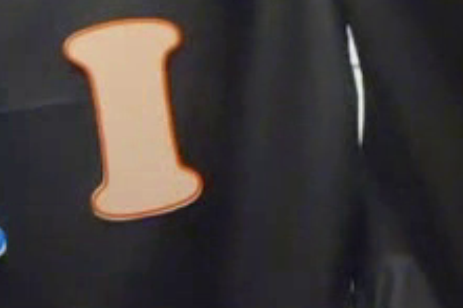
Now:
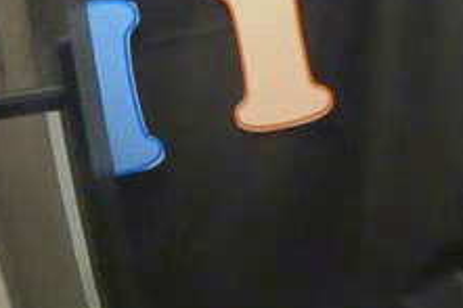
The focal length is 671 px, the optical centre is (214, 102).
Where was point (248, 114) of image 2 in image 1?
[106, 200]
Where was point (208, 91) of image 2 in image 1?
[60, 172]
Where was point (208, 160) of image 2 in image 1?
[54, 252]
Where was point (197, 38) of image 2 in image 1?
[49, 111]
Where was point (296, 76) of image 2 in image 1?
[162, 157]
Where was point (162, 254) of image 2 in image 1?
out of view
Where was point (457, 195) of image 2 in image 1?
[319, 282]
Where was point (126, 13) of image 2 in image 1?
out of view
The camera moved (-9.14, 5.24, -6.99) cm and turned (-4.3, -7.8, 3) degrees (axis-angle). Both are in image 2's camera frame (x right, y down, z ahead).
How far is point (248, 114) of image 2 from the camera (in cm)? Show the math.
Match in image 1: (106, 200)
Lens distortion: too large to triangulate
Depth by eye ≈ 101.8 cm
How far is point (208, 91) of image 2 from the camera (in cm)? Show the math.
Match in image 1: (60, 172)
Lens distortion: too large to triangulate
Depth by eye ≈ 100.2 cm
